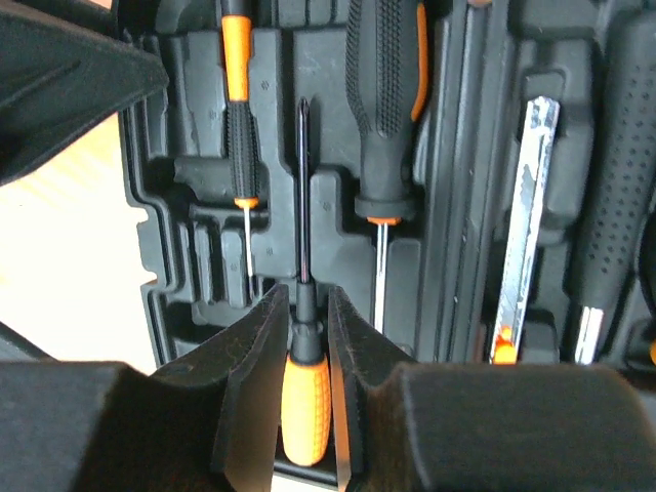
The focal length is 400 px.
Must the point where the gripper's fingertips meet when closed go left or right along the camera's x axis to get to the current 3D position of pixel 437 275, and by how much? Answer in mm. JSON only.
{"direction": "right", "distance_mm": 53}

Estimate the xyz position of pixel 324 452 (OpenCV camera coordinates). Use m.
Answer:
(0.000, 0.111, 0.211)

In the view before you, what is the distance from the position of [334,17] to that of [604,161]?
0.12 m

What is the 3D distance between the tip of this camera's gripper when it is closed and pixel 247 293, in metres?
0.06

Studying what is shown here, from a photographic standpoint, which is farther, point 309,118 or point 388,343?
point 309,118

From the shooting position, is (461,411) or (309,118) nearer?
(461,411)

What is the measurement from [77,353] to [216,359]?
0.866 ft

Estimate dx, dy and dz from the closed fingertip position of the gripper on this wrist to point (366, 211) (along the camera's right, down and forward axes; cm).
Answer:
(2.3, -3.2, 1.3)

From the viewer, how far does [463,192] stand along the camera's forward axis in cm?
15.1

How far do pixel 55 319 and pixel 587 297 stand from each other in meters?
0.32

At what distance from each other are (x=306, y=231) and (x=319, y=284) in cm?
2.6

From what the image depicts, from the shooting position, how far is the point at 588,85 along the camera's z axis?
0.450 ft

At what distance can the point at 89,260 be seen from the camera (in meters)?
0.26

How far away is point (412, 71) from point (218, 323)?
0.16 metres

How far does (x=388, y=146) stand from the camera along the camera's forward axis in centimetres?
15.4

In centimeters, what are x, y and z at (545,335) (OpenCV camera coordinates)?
(9.2, 3.9, 16.4)

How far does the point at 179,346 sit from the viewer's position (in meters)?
0.22

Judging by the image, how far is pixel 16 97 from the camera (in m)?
0.14

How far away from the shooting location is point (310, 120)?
16.9 centimetres

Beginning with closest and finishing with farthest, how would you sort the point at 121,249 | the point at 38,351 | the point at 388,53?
the point at 388,53 → the point at 121,249 → the point at 38,351

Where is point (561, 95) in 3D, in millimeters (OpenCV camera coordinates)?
(83, -52, 138)

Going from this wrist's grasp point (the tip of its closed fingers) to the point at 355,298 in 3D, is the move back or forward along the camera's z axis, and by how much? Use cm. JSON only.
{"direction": "forward", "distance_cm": 3.5}

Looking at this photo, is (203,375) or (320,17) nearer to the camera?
(203,375)

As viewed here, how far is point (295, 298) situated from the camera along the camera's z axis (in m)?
0.20

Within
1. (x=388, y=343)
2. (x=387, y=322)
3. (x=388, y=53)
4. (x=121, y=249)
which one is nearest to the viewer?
(x=388, y=343)

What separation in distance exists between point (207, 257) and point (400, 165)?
0.342 ft

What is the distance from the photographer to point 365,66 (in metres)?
0.14
